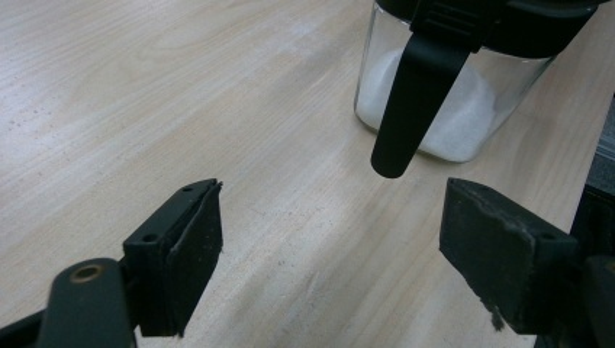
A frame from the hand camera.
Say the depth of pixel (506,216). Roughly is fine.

7 cm.

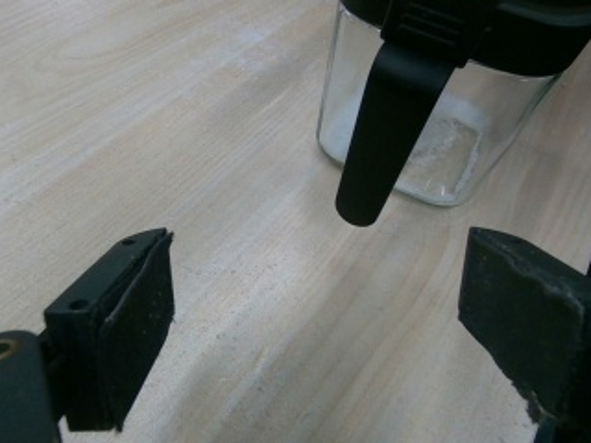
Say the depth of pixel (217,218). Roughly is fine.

16 cm.

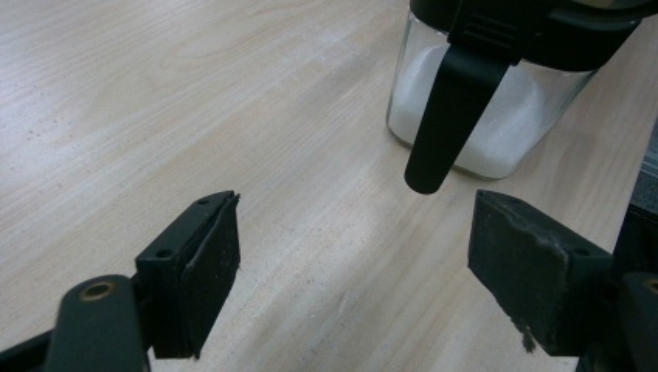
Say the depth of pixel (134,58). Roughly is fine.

21 cm.

